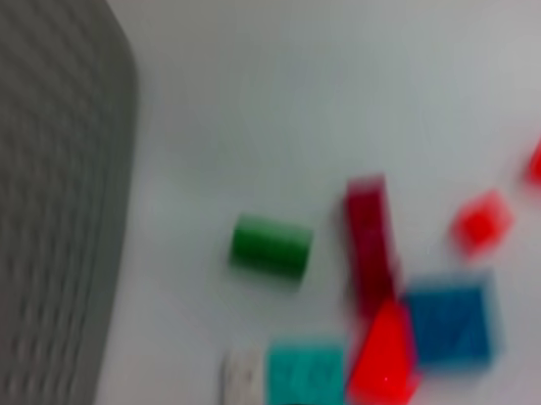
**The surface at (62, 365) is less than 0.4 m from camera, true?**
yes

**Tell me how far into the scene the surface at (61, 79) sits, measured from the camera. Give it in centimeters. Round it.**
19

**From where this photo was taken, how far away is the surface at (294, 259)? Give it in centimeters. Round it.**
23

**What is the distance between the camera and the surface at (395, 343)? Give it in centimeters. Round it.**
22

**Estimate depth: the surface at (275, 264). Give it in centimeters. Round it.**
23

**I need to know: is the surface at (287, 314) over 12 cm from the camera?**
yes

